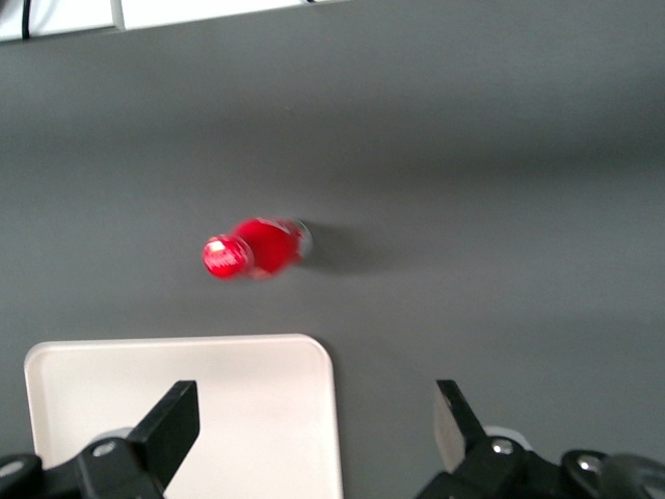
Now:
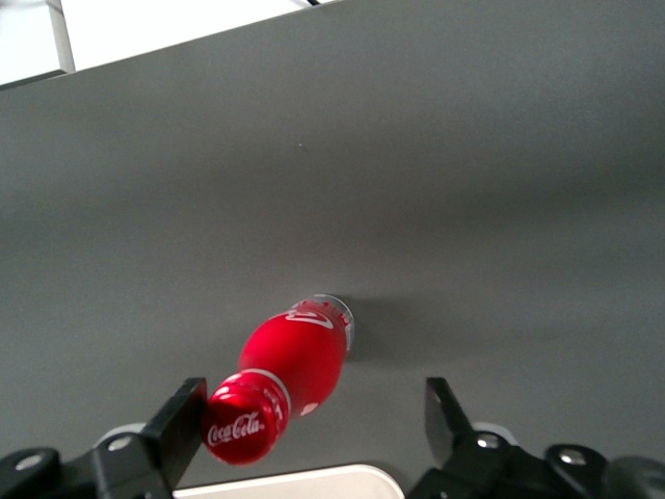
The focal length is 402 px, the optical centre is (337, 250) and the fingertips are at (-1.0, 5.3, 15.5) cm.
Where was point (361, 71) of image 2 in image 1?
[339, 58]
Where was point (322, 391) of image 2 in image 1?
[273, 265]
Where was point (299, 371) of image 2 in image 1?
[261, 248]
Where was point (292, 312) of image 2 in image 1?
[263, 219]
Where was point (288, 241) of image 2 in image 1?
[271, 177]
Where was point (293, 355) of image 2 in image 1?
[257, 236]
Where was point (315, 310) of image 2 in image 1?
[280, 222]
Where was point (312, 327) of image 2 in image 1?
[274, 229]
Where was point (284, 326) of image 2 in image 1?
[257, 224]
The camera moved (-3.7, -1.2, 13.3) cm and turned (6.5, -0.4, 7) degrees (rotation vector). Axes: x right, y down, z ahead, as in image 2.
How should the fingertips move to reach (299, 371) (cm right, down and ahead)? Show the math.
In image 1: (261, 248)
Lens distortion: small
With the camera's turn undone = (261, 248) rotated by (-6.5, 0.4, -7) degrees = (266, 303)
Disparity in y = 303 − 371 = -68 px
Pixels from centre = 303 − 250 = 53 px
Depth = (focal length × move down − pixels from centre × move ahead) / disparity = (402 × (-1.2) − 53 × 13.3) / (-68) = (-482.4 − 704.9) / (-68) = -1187.3 / (-68) = 17.5 cm
Right of the camera = (x − centre x) × depth / focal length = (299 − 337) × 17.5 / 402 = -1.7 cm
Down from the camera = (y − centre y) × depth / focal length = (371 − 250) × 17.5 / 402 = 5.3 cm
Offset = (right, down, depth) − fingertips = (-1.7, 5.3, 17.5) − (-1.0, 5.3, 15.5) = (-0.7, 0.0, 2.0) cm
Is that point where the fingertips would close? no
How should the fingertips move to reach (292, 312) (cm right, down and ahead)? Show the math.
In image 1: (263, 219)
Lens distortion: small
With the camera's turn undone = (263, 219) rotated by (-6.5, 0.4, -7) degrees = (266, 274)
Disparity in y = 274 − 312 = -38 px
Pixels from centre = 274 − 250 = 24 px
Depth = (focal length × move down − pixels from centre × move ahead) / disparity = (402 × (-1.2) − 24 × 13.3) / (-38) = (-482.4 − 319.2) / (-38) = -801.6 / (-38) = 21.1 cm
Right of the camera = (x − centre x) × depth / focal length = (292 − 337) × 21.1 / 402 = -2.4 cm
Down from the camera = (y − centre y) × depth / focal length = (312 − 250) × 21.1 / 402 = 3.3 cm
Offset = (right, down, depth) − fingertips = (-2.4, 3.3, 21.1) − (-1.0, 5.3, 15.5) = (-1.4, -2.0, 5.6) cm
Is that point where the fingertips would close? no
